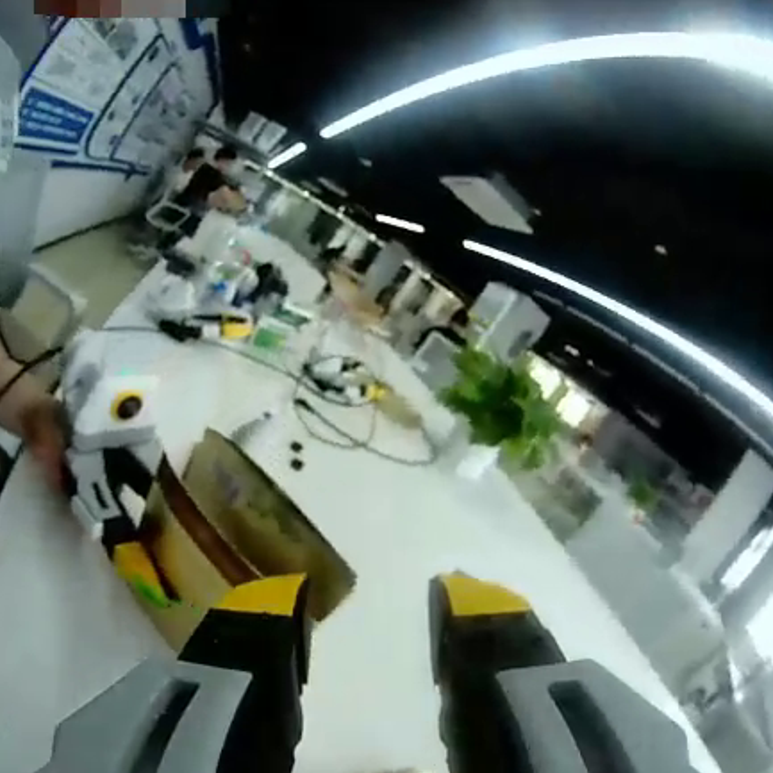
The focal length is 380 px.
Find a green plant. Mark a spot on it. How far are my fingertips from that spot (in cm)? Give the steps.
Where the fingertips would meet: at (396, 562), depth ≈ 12.8 cm
Green plant: at (504, 406), depth ≈ 83.1 cm
Forward = object depth − fingertip depth = 83.1 − 12.8 = 70.3 cm
Right of the fingertips ≈ 30.8 cm
Down from the fingertips ≈ -6.0 cm
Total distance = √(forward² + right² + down²) = √(70.3² + 30.8² + (-6.0)²) = 77.0 cm
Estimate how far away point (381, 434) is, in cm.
86.4
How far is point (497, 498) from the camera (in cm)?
100.6
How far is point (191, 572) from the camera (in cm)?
18.9
